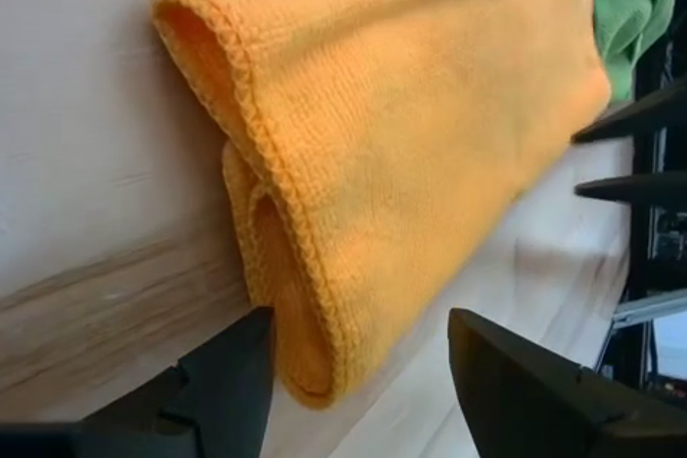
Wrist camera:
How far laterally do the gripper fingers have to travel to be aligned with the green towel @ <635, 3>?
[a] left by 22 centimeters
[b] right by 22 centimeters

[b] right by 22 centimeters

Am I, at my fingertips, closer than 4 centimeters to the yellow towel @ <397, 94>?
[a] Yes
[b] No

[b] No

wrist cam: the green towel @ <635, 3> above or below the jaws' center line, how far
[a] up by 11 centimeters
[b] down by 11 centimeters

[a] up by 11 centimeters

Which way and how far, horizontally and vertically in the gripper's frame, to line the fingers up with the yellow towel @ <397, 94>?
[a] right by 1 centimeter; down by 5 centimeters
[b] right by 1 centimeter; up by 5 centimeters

[b] right by 1 centimeter; up by 5 centimeters

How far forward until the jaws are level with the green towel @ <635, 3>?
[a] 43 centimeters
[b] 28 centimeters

[b] 28 centimeters

